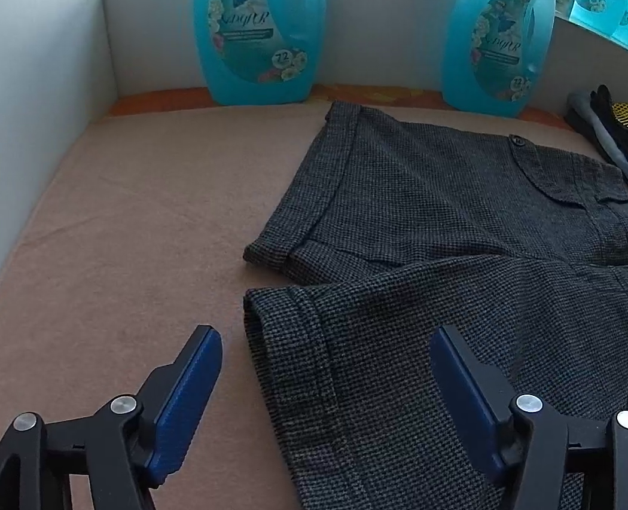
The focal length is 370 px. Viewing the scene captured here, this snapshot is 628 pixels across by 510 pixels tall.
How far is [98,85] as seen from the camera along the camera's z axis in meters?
0.41

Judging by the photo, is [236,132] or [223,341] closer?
[223,341]

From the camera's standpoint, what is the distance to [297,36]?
392 millimetres

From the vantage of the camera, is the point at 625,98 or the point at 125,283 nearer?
the point at 125,283

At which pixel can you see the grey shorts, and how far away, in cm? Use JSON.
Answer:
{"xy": [453, 268], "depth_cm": 22.7}

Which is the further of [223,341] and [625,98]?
[625,98]

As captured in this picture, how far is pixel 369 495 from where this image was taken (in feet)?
0.48

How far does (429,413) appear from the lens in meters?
0.17

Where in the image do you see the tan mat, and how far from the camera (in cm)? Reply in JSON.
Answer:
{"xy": [124, 226], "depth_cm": 28.4}

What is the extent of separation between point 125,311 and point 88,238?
0.301 ft

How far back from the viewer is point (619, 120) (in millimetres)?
412

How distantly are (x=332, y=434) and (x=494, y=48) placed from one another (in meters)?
0.49

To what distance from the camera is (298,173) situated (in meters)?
0.33

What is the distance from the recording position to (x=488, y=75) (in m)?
0.43

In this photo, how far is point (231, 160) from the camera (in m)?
0.35

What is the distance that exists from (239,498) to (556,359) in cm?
20.7

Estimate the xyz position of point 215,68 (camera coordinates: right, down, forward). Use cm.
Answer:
(-12.6, -23.0, 40.3)

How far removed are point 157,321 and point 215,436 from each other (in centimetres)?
8.8

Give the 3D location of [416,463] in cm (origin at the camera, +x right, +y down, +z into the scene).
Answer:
(5.0, 10.5, 15.7)
